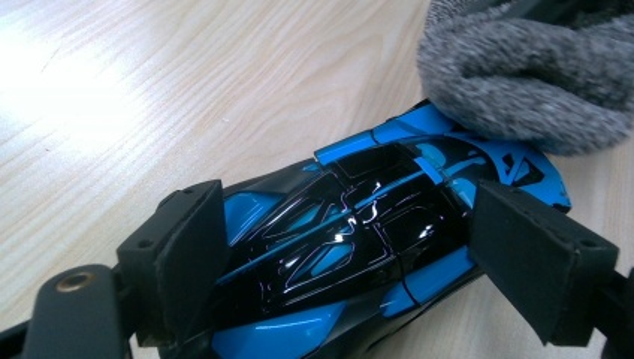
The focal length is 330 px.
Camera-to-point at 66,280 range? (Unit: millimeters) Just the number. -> 62
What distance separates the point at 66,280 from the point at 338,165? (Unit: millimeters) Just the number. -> 78
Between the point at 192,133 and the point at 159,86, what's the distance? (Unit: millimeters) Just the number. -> 45
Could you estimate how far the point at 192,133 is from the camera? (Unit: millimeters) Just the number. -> 163
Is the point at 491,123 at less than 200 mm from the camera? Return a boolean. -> true
